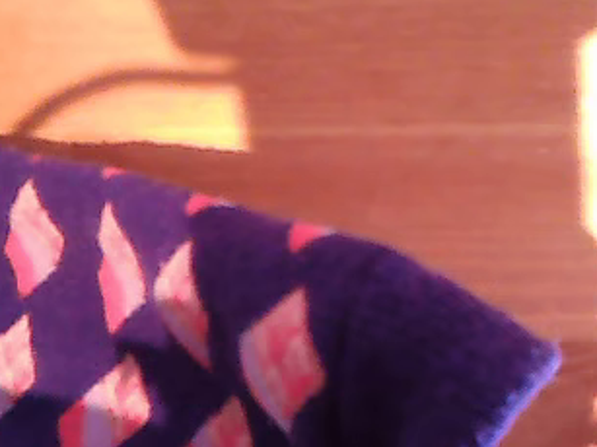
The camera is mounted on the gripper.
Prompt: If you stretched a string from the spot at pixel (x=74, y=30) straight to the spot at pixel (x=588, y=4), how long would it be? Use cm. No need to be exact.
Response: 11

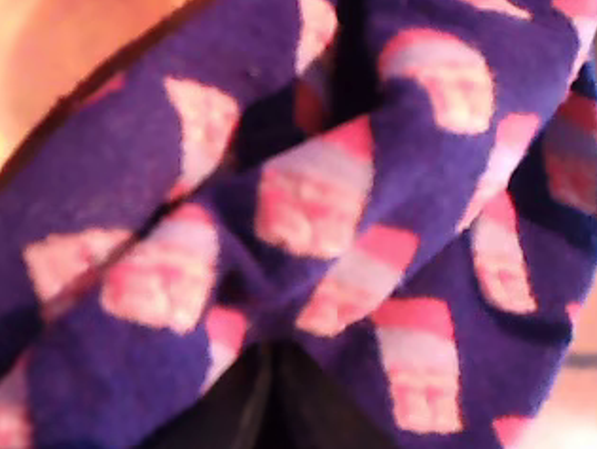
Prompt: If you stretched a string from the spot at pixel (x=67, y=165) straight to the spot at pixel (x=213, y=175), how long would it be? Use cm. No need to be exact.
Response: 2

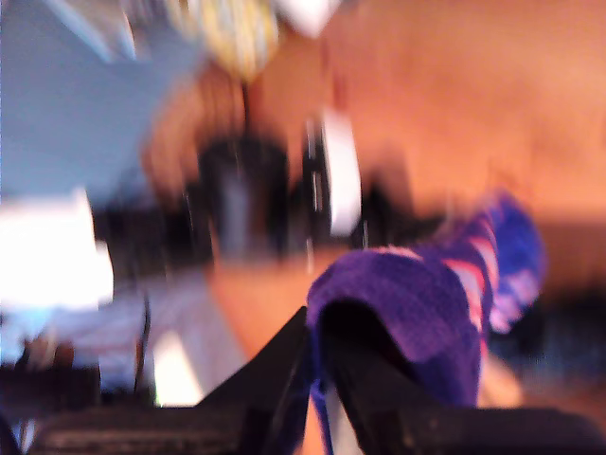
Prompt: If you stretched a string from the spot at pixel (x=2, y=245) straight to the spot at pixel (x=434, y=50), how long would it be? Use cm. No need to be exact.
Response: 42

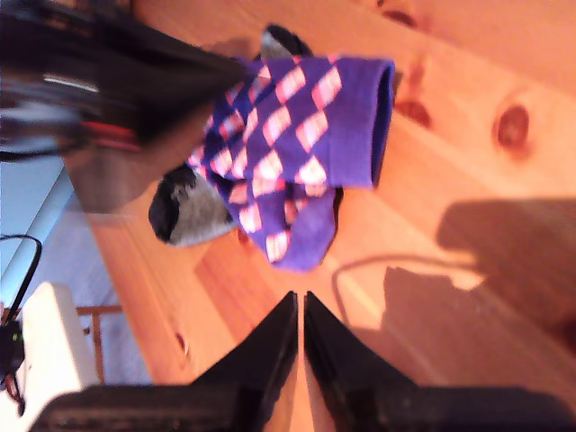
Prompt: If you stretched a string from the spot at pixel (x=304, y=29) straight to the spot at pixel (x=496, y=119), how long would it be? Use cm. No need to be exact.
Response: 17

